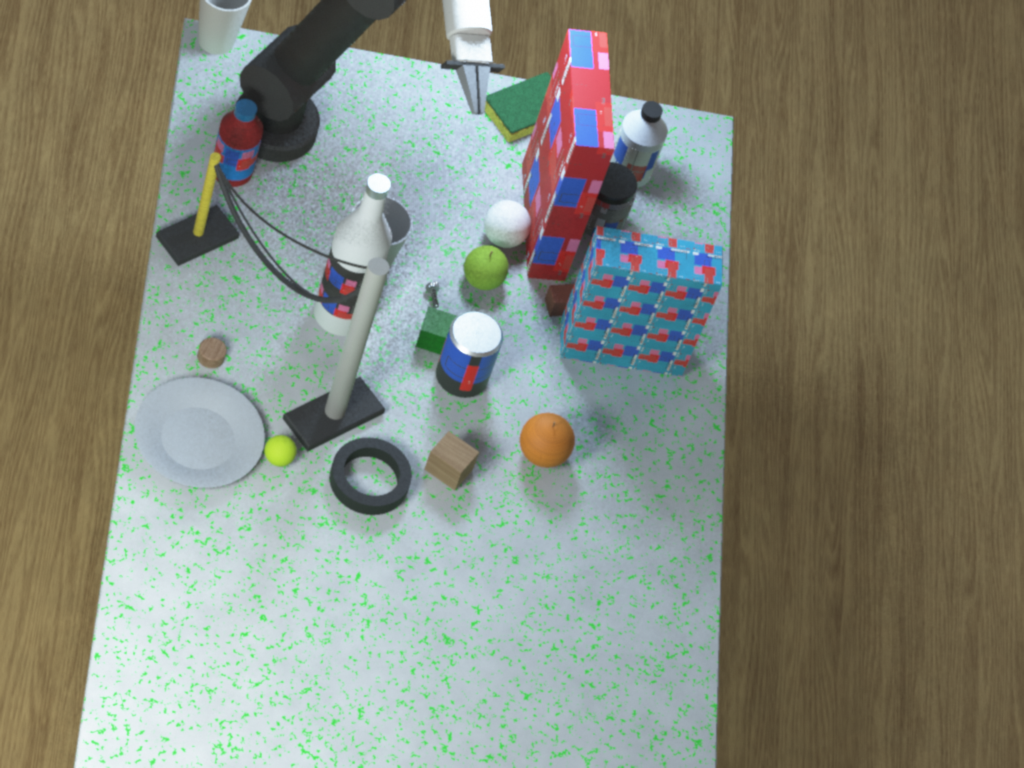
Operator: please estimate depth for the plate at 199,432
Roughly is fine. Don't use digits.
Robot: four hundred sixty-three centimetres
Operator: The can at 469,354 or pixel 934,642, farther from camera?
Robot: pixel 934,642
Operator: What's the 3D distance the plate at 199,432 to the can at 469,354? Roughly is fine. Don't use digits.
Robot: thirty-eight centimetres
